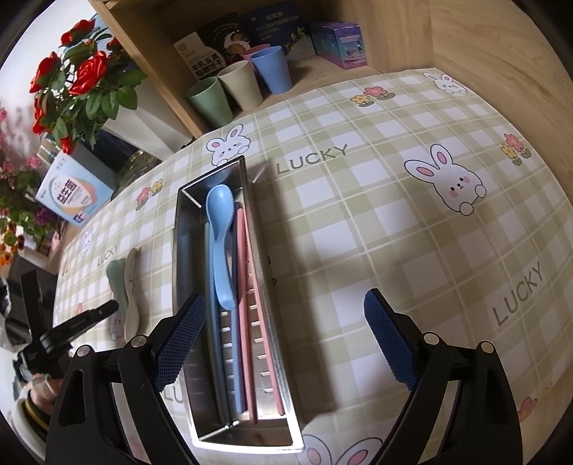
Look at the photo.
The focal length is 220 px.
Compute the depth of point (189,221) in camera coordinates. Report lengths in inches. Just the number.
9.7
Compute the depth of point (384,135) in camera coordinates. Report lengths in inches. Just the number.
9.4
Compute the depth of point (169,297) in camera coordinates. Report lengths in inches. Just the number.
9.3
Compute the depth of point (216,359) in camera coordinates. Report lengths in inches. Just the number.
7.1
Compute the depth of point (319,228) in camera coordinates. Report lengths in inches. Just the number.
8.3
